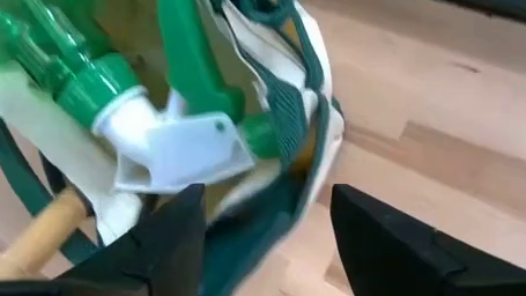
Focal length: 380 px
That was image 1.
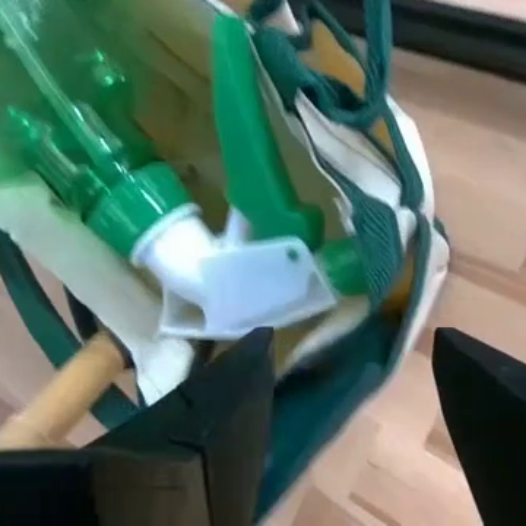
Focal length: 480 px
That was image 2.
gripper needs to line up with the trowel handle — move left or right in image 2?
left

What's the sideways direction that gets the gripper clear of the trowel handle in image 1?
right

